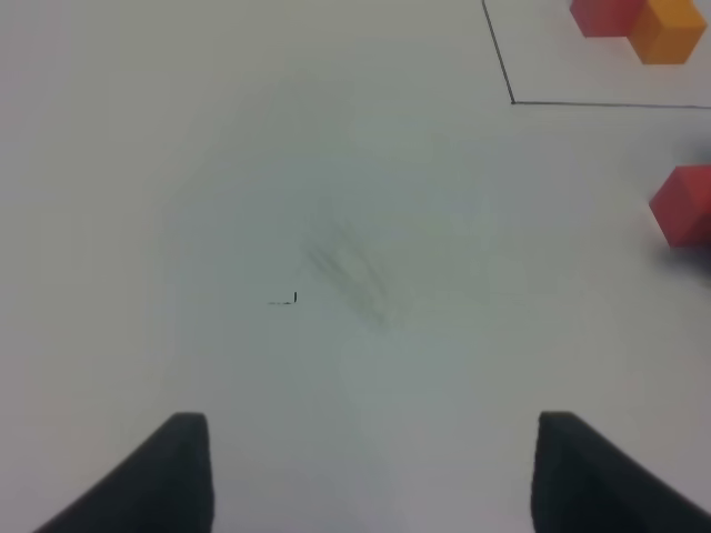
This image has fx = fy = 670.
> The red block @ <680, 205>, left or right of the fingertips, and how much? (in centimetres)
right: 21.6
> Distance of the red block @ <680, 205> from the lens? (in centimetres)
46.4
